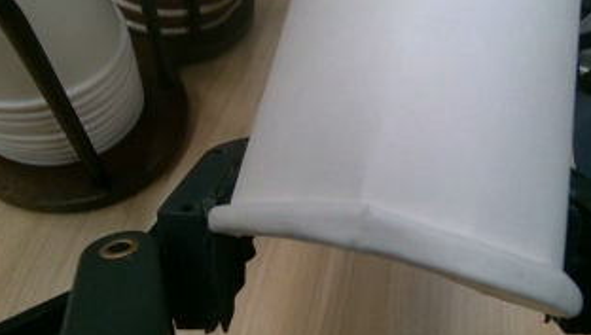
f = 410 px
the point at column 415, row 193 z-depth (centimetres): 6.1
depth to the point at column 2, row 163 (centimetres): 19.8
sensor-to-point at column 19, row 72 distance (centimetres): 15.3
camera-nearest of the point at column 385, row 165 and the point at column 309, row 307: point at column 385, row 165
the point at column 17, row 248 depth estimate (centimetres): 19.2
